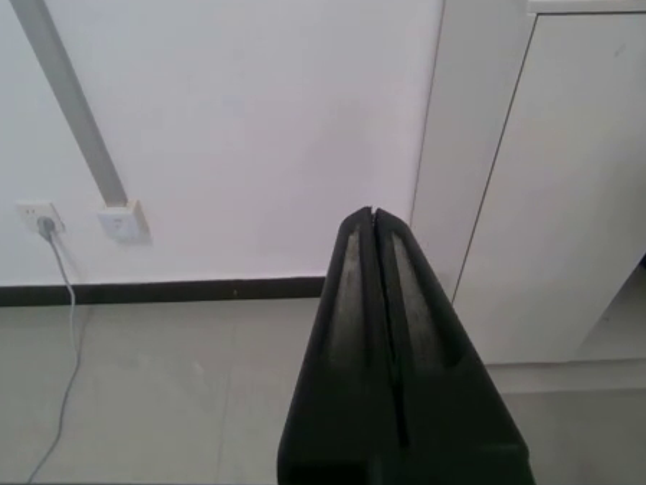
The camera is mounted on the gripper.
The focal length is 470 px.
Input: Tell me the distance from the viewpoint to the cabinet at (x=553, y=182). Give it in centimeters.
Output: 48.2 cm.
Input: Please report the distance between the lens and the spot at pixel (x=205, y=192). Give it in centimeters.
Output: 81.4 cm.
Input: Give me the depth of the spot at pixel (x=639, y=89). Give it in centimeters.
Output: 40.8 cm.
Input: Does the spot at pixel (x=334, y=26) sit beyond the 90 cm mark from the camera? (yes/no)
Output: No.
